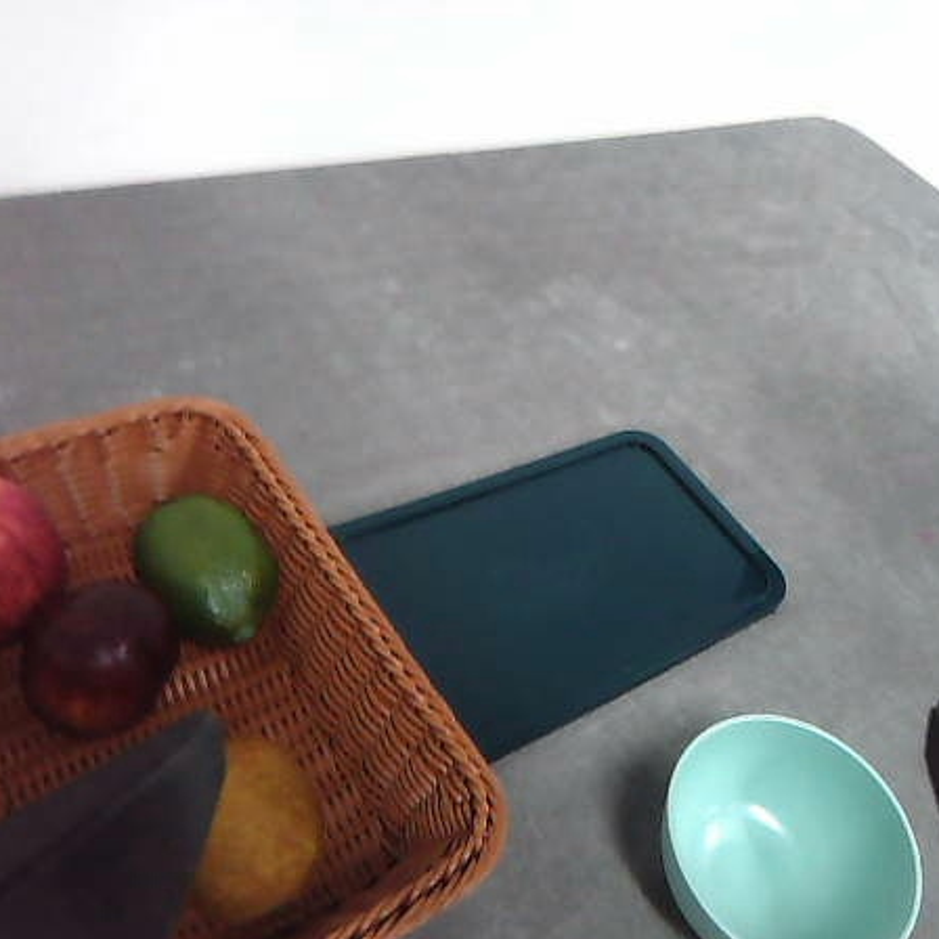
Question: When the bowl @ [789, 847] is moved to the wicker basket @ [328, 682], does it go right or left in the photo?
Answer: Left.

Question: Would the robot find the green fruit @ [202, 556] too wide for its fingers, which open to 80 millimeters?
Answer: No.

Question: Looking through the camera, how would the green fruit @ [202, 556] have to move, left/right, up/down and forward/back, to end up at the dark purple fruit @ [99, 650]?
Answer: Left by 22 millimeters, then down by 36 millimeters, then back by 47 millimeters.

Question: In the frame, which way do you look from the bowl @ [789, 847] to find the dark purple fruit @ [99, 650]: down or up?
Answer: Up.

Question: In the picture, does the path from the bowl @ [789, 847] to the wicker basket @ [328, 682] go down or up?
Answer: Up.

